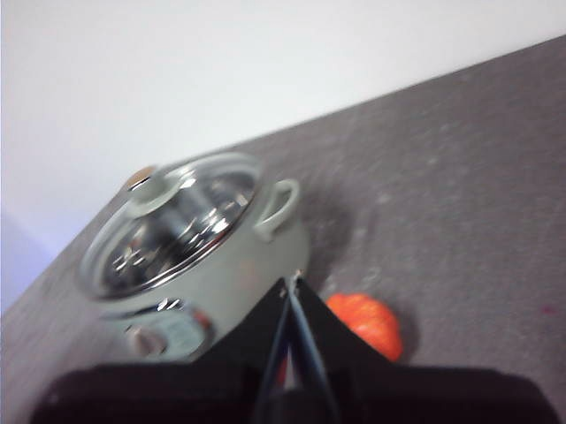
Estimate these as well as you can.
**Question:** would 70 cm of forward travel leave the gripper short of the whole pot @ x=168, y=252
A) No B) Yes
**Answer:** A) No

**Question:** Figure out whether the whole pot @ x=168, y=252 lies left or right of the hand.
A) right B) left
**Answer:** B) left

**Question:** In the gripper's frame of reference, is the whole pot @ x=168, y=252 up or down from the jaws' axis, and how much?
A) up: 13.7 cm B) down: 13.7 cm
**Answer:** B) down: 13.7 cm

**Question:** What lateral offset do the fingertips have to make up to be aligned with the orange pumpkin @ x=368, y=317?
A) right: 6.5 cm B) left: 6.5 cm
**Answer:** A) right: 6.5 cm

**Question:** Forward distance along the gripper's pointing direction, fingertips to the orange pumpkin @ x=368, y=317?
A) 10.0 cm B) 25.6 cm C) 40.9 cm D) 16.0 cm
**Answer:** D) 16.0 cm

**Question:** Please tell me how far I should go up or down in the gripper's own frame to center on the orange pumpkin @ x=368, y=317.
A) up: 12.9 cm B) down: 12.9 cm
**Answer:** B) down: 12.9 cm

